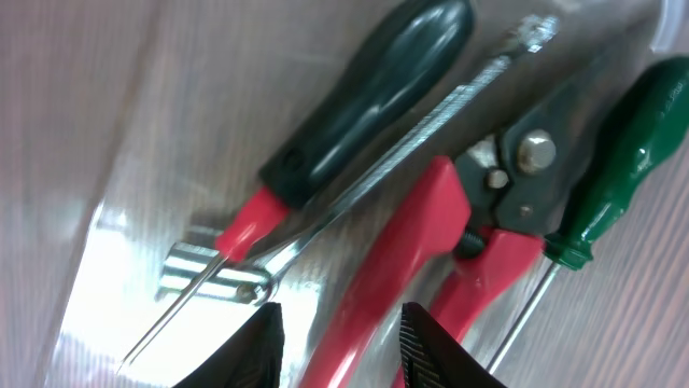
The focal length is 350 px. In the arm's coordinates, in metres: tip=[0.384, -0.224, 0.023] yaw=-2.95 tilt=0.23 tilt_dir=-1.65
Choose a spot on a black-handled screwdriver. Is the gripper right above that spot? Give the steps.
Black-handled screwdriver: at (366, 108)
Spot straight below the gripper: (337, 267)
Offset right in the picture ≈ 0.007 m
Offset up in the picture ≈ 0.056 m
Picture right, in the arm's axes = (cos(yaw), sin(yaw)) = (cos(-2.95), sin(-2.95)) = (-0.982, -0.190)
Picture up, in the arm's axes = (-sin(yaw), cos(yaw)) = (0.190, -0.982)
Move = offset right * picture right + offset up * picture up = 0.007 * (-0.982, -0.190) + 0.056 * (0.190, -0.982) = (0.004, -0.056) m
New position = tip + move = (0.384, -0.224) + (0.004, -0.056) = (0.388, -0.280) m
Distance to move = sqrt(0.004^2 + (-0.056)^2) = 0.056 m
Lined up (within 0.02 m)? 0.056 >= 0.02, so no
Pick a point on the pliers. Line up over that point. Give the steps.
Pliers: at (473, 225)
Spot straight below the gripper: (337, 267)
Offset right in the picture ≈ 0.041 m
Offset up in the picture ≈ 0.022 m
Picture right, in the arm's axes = (cos(yaw), sin(yaw)) = (cos(-2.95), sin(-2.95)) = (-0.982, -0.190)
Picture up, in the arm's axes = (-sin(yaw), cos(yaw)) = (0.190, -0.982)
Move = offset right * picture right + offset up * picture up = 0.041 * (-0.982, -0.190) + 0.022 * (0.190, -0.982) = (-0.036, -0.029) m
New position = tip + move = (0.384, -0.224) + (-0.036, -0.029) = (0.348, -0.253) m
Distance to move = sqrt((-0.036)^2 + (-0.029)^2) = 0.046 m
Lined up to begin with (within 0.02 m)? 0.046 >= 0.02, so no
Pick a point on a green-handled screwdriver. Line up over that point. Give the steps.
Green-handled screwdriver: at (614, 162)
Spot straight below the gripper: (337, 267)
Offset right in the picture ≈ 0.087 m
Offset up in the picture ≈ 0.040 m
Picture right, in the arm's axes = (cos(yaw), sin(yaw)) = (cos(-2.95), sin(-2.95)) = (-0.982, -0.190)
Picture up, in the arm's axes = (-sin(yaw), cos(yaw)) = (0.190, -0.982)
Move = offset right * picture right + offset up * picture up = 0.087 * (-0.982, -0.190) + 0.040 * (0.190, -0.982) = (-0.078, -0.056) m
New position = tip + move = (0.384, -0.224) + (-0.078, -0.056) = (0.306, -0.280) m
Distance to move = sqrt((-0.078)^2 + (-0.056)^2) = 0.096 m
Lined up to begin with (within 0.02 m)? 0.096 >= 0.02, so no
